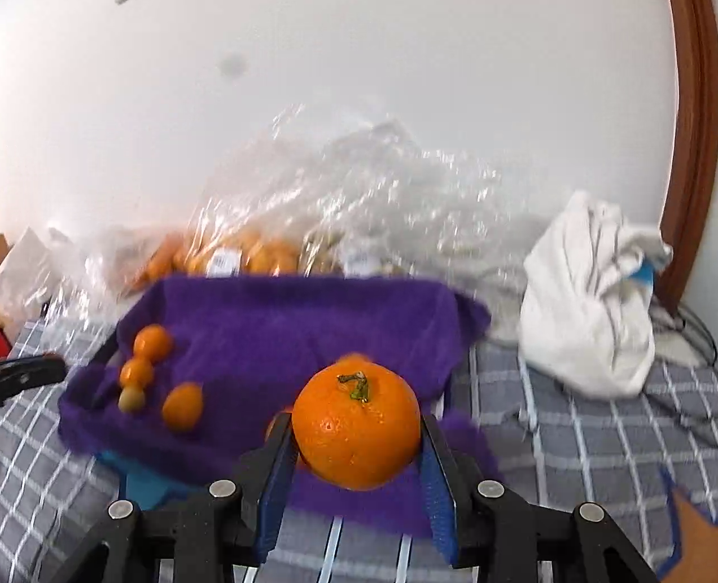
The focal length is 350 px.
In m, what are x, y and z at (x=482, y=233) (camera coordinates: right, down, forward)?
(0.143, -0.070, 0.383)

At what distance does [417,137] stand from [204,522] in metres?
0.446

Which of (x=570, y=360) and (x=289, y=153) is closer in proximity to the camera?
(x=570, y=360)

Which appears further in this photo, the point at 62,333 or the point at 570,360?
the point at 62,333

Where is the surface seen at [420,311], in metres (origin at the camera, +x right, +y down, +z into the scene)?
(0.055, 0.018, 0.308)

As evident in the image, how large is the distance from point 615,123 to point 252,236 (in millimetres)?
524

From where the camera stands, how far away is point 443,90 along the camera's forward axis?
0.374 metres

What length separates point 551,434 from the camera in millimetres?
207

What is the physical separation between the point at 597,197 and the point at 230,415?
0.520 m

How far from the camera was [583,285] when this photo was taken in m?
0.235

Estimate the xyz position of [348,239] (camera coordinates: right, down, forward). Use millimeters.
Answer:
(-12, -59, 389)

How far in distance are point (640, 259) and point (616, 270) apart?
0.029 meters

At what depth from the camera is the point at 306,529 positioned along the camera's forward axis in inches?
6.77

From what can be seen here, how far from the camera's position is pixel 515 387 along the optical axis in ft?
0.807

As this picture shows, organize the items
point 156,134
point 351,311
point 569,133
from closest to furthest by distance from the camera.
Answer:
point 351,311, point 569,133, point 156,134

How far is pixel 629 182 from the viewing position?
0.373 metres

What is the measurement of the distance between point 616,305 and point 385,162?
0.300 meters

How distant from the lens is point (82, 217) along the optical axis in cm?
53.8

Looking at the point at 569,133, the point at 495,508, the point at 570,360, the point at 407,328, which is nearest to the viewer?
the point at 495,508

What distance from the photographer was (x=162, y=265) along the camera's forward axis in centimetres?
44.4

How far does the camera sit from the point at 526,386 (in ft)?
0.800

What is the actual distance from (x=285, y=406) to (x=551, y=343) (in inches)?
8.34

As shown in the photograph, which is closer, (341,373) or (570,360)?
(341,373)
